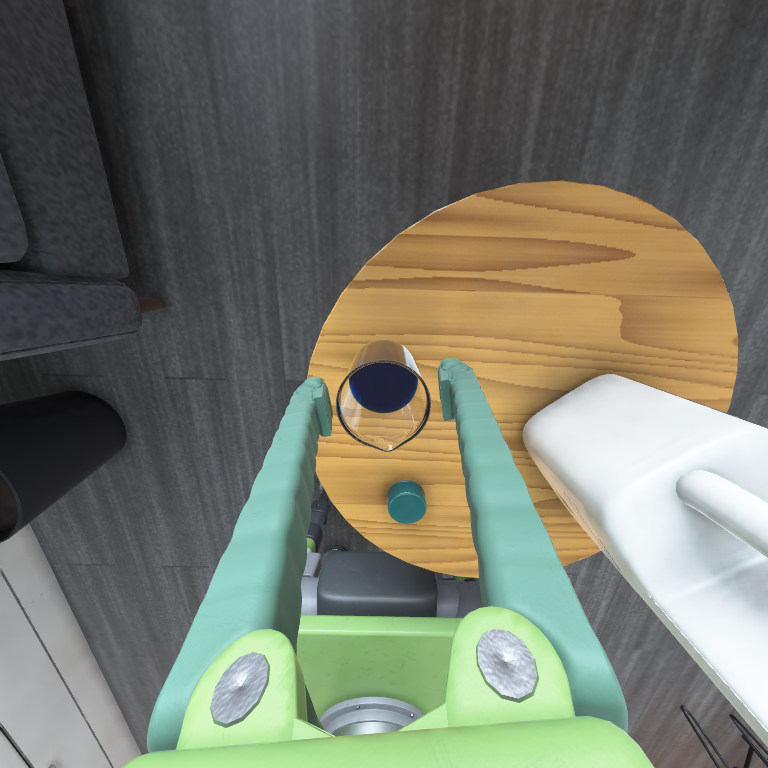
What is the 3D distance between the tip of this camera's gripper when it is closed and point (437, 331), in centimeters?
9.4

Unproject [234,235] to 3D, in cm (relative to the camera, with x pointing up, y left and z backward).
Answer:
(37.7, 38.0, -70.0)

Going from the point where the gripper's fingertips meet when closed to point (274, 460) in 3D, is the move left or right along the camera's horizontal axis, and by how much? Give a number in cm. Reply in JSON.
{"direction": "left", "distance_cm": 5.0}

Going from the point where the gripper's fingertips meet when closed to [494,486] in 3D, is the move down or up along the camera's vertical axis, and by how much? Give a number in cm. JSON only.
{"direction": "down", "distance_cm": 2.6}

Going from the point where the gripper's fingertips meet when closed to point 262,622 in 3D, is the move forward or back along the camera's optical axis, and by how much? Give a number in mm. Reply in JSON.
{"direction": "back", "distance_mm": 172}

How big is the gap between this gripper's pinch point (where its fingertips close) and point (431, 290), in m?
0.113

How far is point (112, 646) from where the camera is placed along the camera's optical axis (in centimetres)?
121.7

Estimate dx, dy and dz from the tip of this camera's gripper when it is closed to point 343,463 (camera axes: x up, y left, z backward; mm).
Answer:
(-89, 49, -97)

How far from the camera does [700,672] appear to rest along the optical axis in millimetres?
1281

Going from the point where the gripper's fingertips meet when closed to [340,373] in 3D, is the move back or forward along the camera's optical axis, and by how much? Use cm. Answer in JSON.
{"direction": "forward", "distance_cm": 6.1}

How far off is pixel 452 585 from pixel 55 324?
82.4 cm

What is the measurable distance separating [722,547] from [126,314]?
0.878 m

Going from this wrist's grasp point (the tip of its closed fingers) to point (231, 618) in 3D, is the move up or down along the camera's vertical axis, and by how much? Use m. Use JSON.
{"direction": "down", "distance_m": 0.046}

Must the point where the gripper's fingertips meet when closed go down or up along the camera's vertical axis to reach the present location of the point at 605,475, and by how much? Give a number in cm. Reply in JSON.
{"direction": "down", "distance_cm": 6.1}

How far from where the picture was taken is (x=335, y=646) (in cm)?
41.7

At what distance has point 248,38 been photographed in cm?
58.1

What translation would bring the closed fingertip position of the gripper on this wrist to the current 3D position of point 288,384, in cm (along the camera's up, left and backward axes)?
(0.5, 28.7, -59.4)

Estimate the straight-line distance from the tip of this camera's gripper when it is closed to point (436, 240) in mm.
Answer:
149

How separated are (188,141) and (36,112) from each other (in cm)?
26.6

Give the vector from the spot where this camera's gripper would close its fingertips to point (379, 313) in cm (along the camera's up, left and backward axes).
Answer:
(7.7, 0.5, -4.1)
